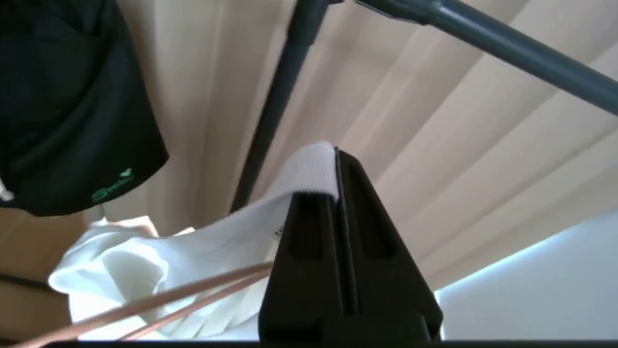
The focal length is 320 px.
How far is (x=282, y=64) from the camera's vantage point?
24.7 centimetres

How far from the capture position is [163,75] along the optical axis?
0.709 meters

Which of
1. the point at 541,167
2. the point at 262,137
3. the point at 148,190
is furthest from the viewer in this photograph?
the point at 148,190

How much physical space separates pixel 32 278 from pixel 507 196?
149.8cm

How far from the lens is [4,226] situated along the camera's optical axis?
1.047 m

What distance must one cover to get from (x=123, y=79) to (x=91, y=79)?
0.160 ft

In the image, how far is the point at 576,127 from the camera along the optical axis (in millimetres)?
680

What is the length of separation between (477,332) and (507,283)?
0.729ft

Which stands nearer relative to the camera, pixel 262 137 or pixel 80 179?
pixel 262 137

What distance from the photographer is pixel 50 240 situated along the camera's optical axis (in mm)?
1076

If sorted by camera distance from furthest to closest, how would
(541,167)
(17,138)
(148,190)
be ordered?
(148,190)
(541,167)
(17,138)

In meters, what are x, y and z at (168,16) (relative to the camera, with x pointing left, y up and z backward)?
(0.273, 0.308, -0.602)

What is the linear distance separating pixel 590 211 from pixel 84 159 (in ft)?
3.989

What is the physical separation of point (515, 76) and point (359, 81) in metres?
0.300

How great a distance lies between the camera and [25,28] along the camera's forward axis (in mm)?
335

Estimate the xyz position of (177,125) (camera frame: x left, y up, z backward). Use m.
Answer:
(0.349, 0.128, -0.826)

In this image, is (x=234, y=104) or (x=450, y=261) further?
(x=450, y=261)

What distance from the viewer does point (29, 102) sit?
38.1cm

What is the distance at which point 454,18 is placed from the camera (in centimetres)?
29.2

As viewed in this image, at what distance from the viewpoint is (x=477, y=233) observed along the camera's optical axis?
1.044 metres

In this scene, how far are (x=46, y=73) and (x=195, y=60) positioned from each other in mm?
338

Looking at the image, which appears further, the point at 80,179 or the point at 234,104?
the point at 234,104

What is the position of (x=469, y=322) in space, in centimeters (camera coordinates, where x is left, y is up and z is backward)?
(-61.4, -56.6, -118.5)
